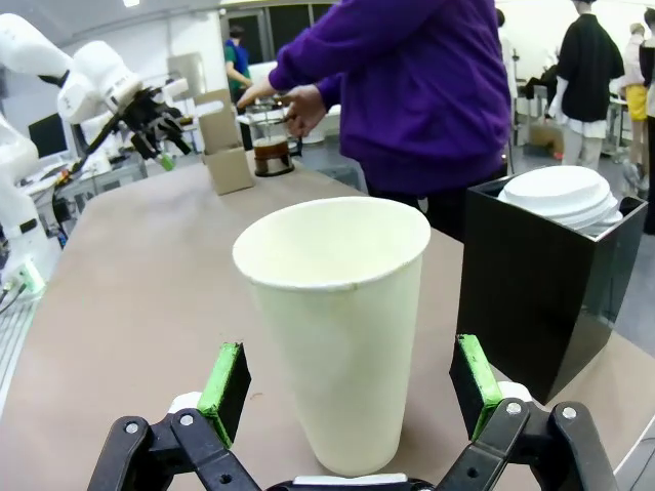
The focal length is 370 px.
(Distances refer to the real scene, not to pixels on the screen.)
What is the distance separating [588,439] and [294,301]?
0.106 meters

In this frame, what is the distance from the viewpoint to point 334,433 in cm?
18.2

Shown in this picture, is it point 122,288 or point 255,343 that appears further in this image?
point 122,288

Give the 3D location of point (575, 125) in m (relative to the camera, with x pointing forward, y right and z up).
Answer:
(1.936, 1.583, 0.775)

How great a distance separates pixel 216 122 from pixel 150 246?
360mm

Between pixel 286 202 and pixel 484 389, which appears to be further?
pixel 286 202

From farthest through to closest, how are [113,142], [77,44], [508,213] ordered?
1. [77,44]
2. [113,142]
3. [508,213]

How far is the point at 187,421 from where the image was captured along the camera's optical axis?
0.088 metres

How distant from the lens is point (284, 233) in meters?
0.189

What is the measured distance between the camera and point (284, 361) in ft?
0.543

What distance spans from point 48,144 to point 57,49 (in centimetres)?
260.5

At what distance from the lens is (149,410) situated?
0.276m

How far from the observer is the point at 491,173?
0.632 m

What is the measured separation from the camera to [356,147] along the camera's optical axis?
2.320ft

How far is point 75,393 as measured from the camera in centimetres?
29.3

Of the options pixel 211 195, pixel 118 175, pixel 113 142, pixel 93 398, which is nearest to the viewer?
pixel 93 398

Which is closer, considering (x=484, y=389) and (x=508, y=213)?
(x=484, y=389)

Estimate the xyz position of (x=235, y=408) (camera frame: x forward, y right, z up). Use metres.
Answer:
(0.114, -0.031, -0.054)

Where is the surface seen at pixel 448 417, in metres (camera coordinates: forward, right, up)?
(0.242, 0.088, -0.125)

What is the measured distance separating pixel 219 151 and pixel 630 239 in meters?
0.821

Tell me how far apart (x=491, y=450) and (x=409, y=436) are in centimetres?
18.4

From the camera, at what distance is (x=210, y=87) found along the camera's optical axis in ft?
19.787

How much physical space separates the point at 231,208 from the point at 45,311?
0.387 m
